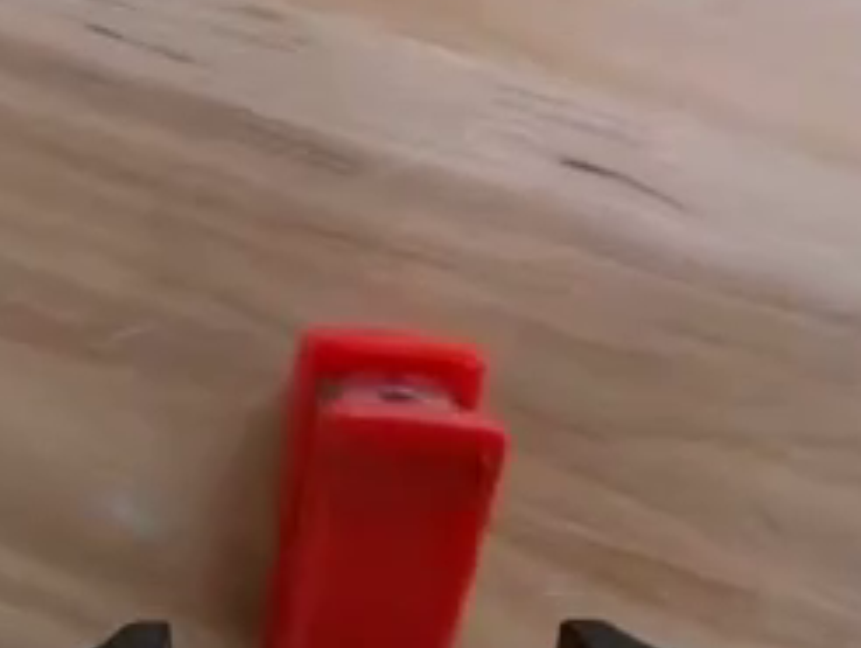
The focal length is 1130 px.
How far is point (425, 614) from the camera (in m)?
0.117
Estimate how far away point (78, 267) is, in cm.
12.0
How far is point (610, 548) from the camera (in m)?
0.130
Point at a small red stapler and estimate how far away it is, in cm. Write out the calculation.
Location: (376, 523)
Endpoints: (277, 532), (479, 557)
Span in pixels = sqrt((479 - 277)^2 + (557 - 532)^2) = 204 px
Physical span: about 2.1 cm
Depth = focal length * physical span / span in pixels = 1130 * 2.1 / 204 = 11.6 cm
